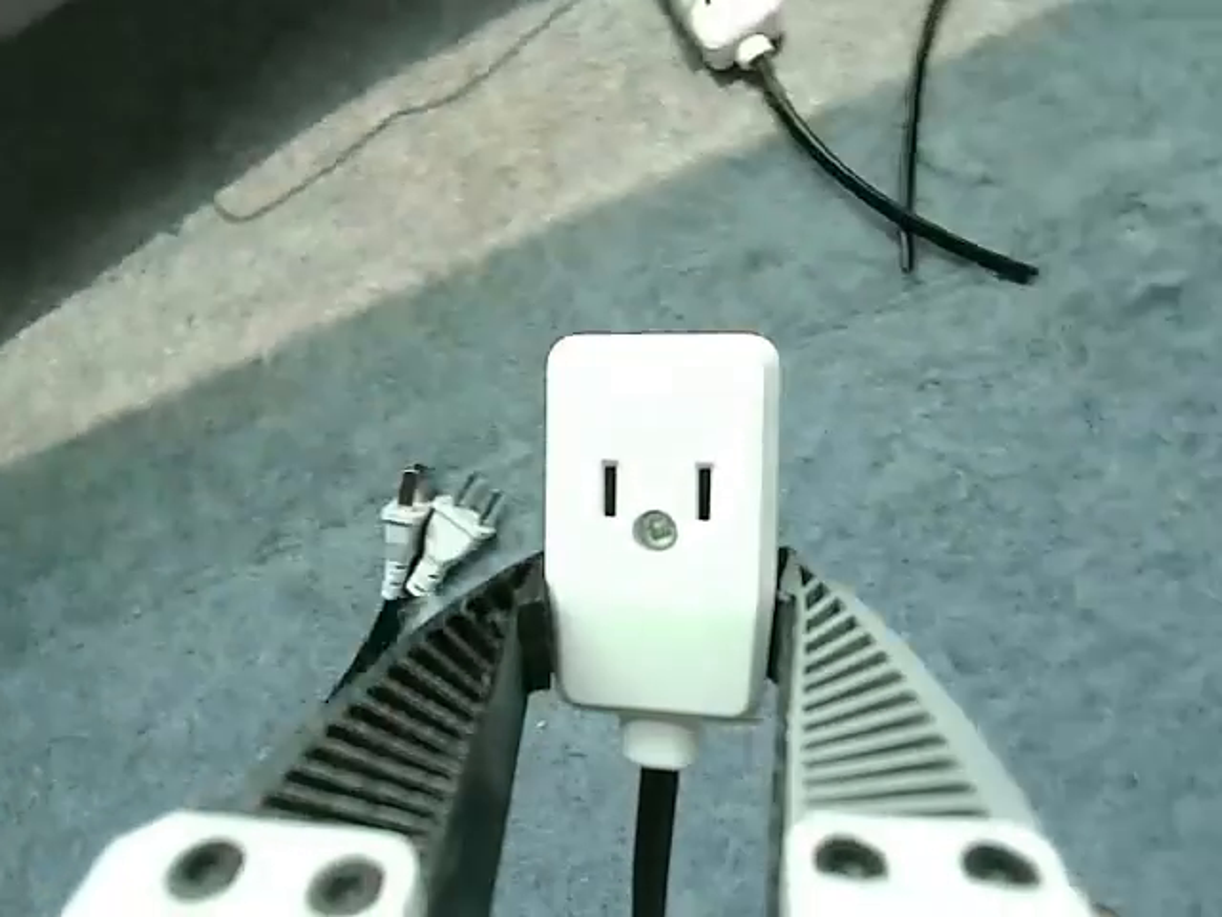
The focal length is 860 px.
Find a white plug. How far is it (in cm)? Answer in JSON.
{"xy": [659, 526], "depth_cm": 11.8}
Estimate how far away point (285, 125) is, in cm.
36.6
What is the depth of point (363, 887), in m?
0.073
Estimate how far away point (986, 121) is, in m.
0.286
